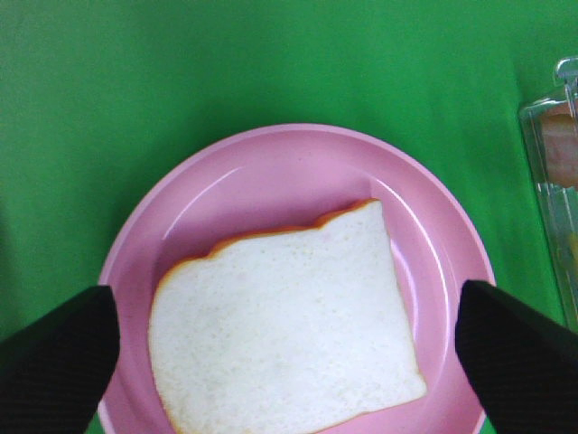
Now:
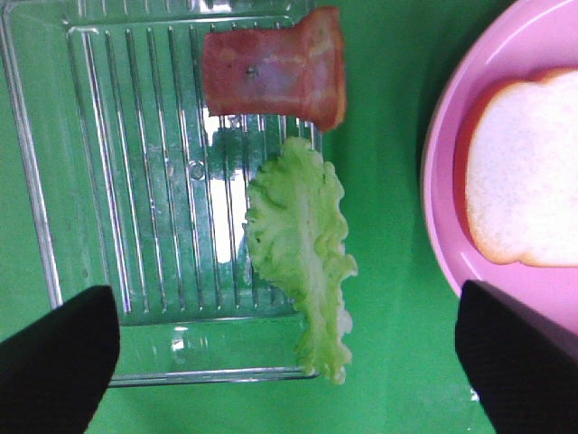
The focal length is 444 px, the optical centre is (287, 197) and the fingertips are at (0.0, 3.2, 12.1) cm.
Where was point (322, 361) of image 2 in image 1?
out of view
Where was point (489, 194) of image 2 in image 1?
[185, 384]
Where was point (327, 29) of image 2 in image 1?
out of view
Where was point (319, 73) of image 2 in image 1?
out of view
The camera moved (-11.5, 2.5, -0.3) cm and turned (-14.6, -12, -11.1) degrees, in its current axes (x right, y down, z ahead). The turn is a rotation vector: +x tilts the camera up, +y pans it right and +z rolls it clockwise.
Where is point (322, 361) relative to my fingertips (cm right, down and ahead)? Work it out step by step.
Same point in image 1: out of view, so can't triangulate
Depth by eye ≈ 20.3 cm
Right of the camera = (x - centre x) * depth / focal length = (322 - 287) * 20.3 / 444 = 1.6 cm
Down from the camera = (y - centre y) * depth / focal length = (361 - 197) * 20.3 / 444 = 7.5 cm
From the fingertips = (right, down, depth) - fingertips = (1.6, 7.5, 20.3) - (0.0, 3.2, 12.1) = (1.6, 4.3, 8.2) cm
Between the fingers? no
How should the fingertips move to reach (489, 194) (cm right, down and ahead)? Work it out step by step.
Same point in image 1: (185, 384)
Lens distortion: small
Corrected for the turn = (185, 384) rotated by (14.6, 12, 11.1) degrees = (263, 246)
Disparity in x = 263 - 489 = -226 px
Pixels from centre = 263 - 287 = -24 px
Depth = (focal length * move right - pixels from centre * move ahead) / disparity = (444 * (-11.5) - (-24) * (-0.3)) / (-226) = (-5106 - 7.2) / (-226) = -5113.2 / (-226) = 22.6 cm
Right of the camera = (x - centre x) * depth / focal length = (489 - 287) * 22.6 / 444 = 10.3 cm
Down from the camera = (y - centre y) * depth / focal length = (194 - 197) * 22.6 / 444 = -0.2 cm
From the fingertips = (right, down, depth) - fingertips = (10.3, -0.2, 22.6) - (0.0, 3.2, 12.1) = (10.3, -3.4, 10.5) cm
Between the fingers? no
